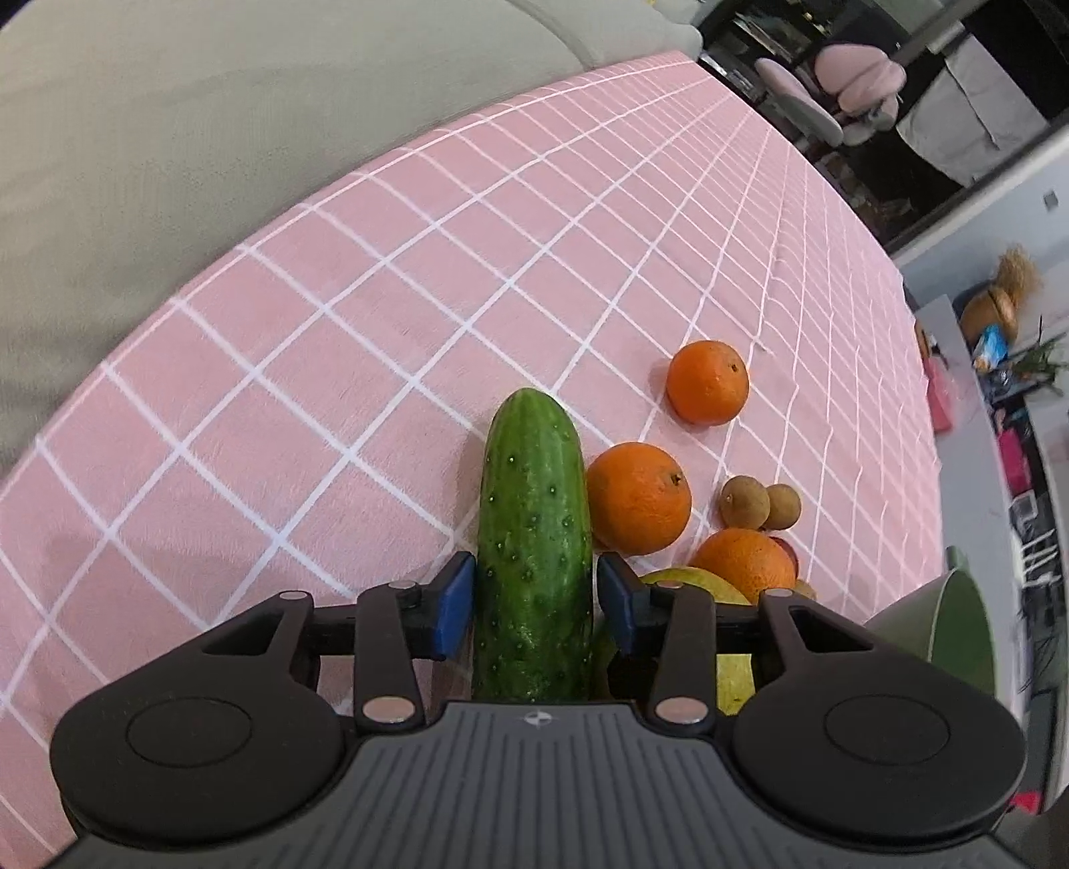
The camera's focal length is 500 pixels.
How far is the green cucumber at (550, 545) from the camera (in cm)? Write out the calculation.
Physical size ≈ 3.6 cm
Edge pixels: (476, 544), (592, 547)
Size in the image = √((592 − 476)² + (547 − 544)²) = 116 px
Distance = focal length × physical size / size in the image = 500 × 3.6 / 116 = 15.5 cm
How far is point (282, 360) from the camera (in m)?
0.16
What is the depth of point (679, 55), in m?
0.64
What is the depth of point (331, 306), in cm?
17.7
